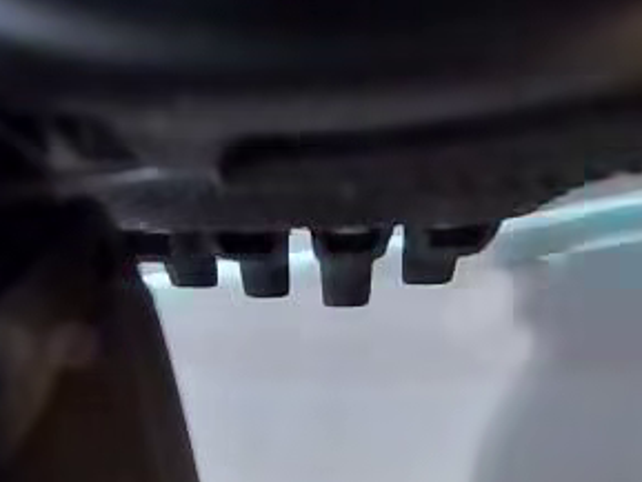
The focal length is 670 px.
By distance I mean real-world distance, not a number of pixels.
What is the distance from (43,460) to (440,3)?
1.94 inches

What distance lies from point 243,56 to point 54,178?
0.064ft

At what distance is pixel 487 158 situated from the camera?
66 millimetres

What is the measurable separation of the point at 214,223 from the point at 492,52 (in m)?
0.034

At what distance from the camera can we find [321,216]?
0.074m

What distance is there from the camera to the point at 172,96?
0.054 m

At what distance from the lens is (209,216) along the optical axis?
0.236 ft

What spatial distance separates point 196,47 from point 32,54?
0.012 meters

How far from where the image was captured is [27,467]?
5.4 centimetres

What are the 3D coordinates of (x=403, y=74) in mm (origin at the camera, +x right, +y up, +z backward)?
(6, 13, -56)

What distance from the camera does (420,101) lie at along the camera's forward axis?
5.8cm

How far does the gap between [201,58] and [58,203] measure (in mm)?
18

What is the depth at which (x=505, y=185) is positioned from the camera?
0.071 metres

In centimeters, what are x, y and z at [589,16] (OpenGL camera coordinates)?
(2.0, 1.7, -5.7)

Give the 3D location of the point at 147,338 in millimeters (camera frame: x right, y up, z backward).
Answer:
(-18, -10, -69)

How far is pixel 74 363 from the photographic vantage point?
0.190 ft

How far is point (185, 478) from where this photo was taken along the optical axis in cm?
7.1
